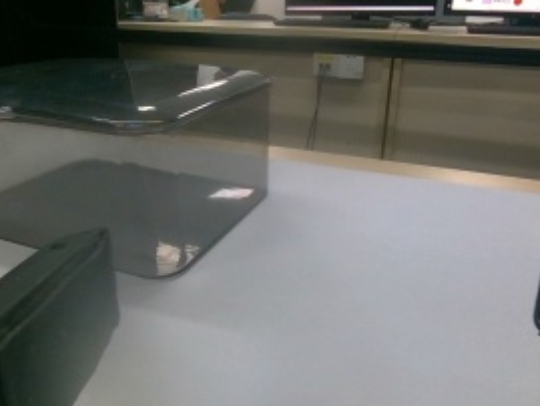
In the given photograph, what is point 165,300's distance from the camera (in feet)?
0.84

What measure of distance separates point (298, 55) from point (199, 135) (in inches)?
51.98

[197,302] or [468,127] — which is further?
[468,127]

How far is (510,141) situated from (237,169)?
1.35 m

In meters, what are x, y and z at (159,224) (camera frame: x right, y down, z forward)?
(-0.065, 0.013, 0.260)

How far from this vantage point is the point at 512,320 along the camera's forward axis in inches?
9.18

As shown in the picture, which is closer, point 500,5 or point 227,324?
point 227,324

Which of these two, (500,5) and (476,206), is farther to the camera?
(500,5)

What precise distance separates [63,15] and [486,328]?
4.906 feet

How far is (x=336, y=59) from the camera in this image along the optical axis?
144.3cm

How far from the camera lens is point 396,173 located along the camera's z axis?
503 millimetres

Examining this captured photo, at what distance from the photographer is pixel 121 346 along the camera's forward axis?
8.78 inches

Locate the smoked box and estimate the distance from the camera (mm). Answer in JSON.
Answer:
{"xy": [93, 153], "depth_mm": 249}

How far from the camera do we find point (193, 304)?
252 mm

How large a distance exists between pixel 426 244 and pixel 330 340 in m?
0.13

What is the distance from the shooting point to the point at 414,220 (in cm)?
34.1

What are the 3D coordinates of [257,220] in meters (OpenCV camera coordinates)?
(-0.009, 0.014, 0.346)

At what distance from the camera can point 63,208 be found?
0.916 ft
